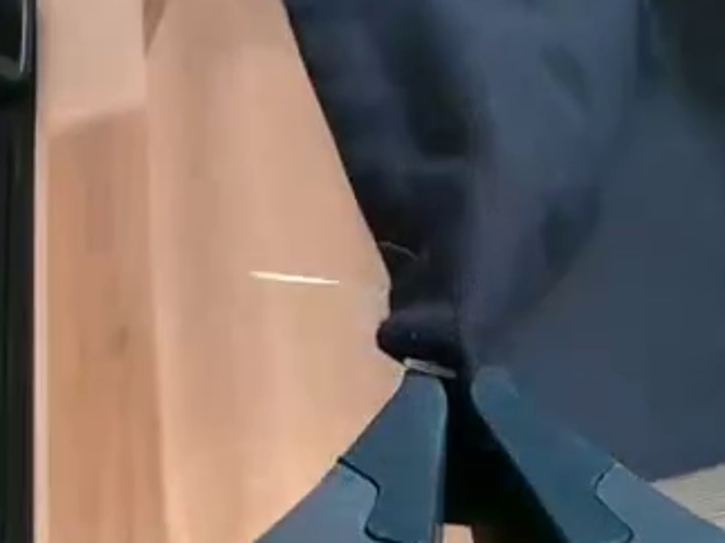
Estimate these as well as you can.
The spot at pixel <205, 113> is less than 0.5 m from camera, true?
Yes.
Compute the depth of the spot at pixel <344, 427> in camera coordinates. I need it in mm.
237 mm.
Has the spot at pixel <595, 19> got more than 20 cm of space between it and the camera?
Yes.
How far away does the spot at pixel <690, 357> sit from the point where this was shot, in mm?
205 mm.
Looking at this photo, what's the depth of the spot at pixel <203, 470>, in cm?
24.8 cm.
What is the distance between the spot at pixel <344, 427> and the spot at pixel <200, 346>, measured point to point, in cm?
6.2 cm.
